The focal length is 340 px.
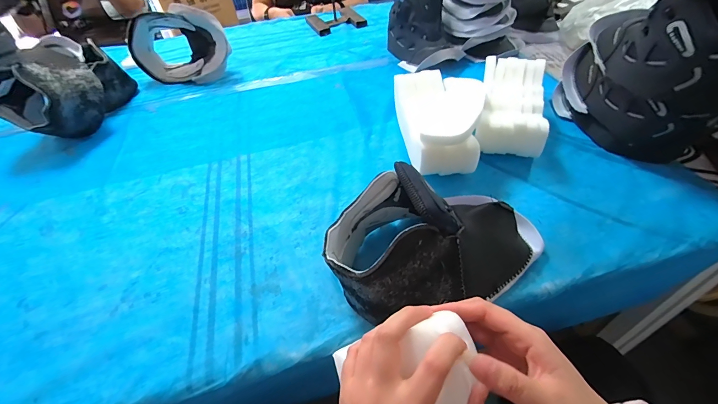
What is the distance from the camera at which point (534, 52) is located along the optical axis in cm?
85.0

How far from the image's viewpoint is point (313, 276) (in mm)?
469

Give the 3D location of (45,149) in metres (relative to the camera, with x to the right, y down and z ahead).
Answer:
(-0.680, -0.113, 0.733)

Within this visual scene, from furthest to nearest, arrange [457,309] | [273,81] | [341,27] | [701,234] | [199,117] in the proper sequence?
1. [341,27]
2. [273,81]
3. [199,117]
4. [701,234]
5. [457,309]

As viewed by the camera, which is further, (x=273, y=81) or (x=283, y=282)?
(x=273, y=81)

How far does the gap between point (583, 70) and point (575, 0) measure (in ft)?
2.089

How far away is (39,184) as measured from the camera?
2.158 feet

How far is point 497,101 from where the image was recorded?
0.624 meters

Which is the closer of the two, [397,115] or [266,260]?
[266,260]

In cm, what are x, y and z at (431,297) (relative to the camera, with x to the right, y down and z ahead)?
(8.1, 10.6, 37.4)

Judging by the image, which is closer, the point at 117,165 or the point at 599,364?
the point at 599,364

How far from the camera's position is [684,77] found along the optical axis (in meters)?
0.434

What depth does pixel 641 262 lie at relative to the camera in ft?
1.463

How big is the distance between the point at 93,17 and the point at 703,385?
232.6 cm

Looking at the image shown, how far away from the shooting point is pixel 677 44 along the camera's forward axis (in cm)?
42.3

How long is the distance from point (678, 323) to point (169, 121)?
58.35 inches

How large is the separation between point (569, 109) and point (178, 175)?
758 millimetres

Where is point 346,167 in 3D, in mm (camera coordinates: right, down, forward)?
(-23, -64, 623)

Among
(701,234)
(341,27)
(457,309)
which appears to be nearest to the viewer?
(457,309)

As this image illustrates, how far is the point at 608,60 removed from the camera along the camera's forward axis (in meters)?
0.548

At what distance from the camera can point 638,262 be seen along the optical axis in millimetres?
446

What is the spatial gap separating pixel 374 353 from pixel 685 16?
1.753 feet

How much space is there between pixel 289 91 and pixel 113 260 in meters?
0.513
